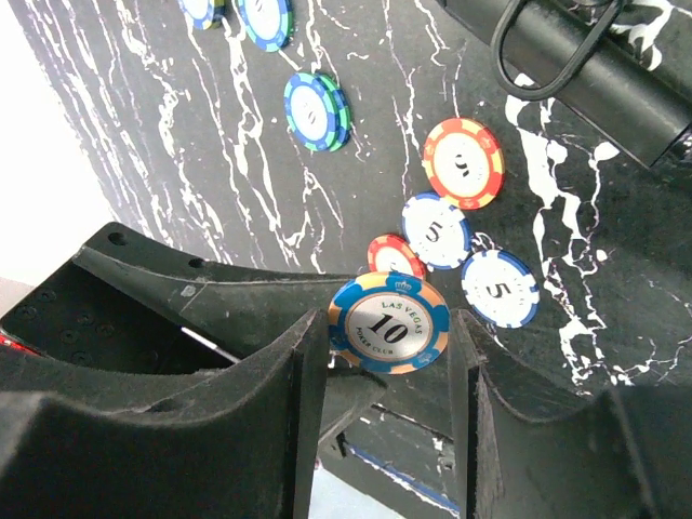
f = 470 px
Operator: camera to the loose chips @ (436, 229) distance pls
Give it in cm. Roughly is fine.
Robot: 23 centimetres.
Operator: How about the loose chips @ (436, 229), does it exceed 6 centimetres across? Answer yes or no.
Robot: no
